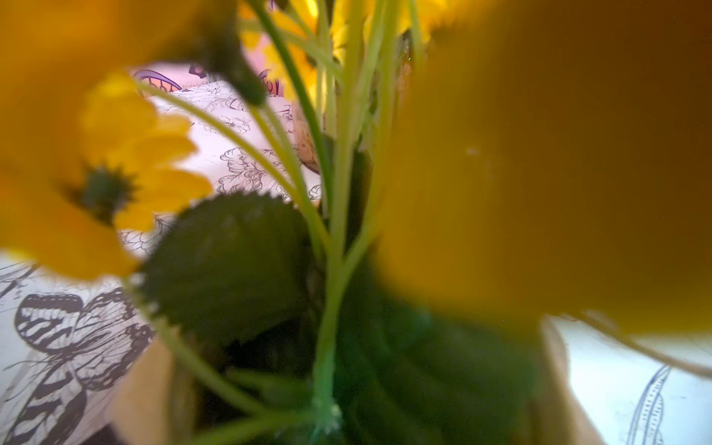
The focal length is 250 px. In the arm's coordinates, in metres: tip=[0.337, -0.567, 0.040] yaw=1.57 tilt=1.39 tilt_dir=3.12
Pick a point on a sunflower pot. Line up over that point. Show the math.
Sunflower pot: at (159, 393)
Going straight down, the gripper lands at: (340, 387)
Gap right in the image ≈ -0.052 m
Gap up in the image ≈ -0.018 m
Image right, in the arm's axes = (cos(yaw), sin(yaw)) = (cos(1.57), sin(1.57)) = (0.001, 1.000)
Image up, in the arm's axes = (-sin(yaw), cos(yaw)) = (-1.000, 0.001)
Move = gap right × image right + gap up × image up = -0.052 × (0.001, 1.000) + (-0.018) × (-1.000, 0.001) = (0.018, -0.052) m
Target = tip + move = (0.337, -0.567) + (0.018, -0.052) = (0.355, -0.619) m
Length of the move = √(0.018² + (-0.052)²) = 0.055 m
Lined up already (within 0.02 m)? 0.055 ≥ 0.02, so no
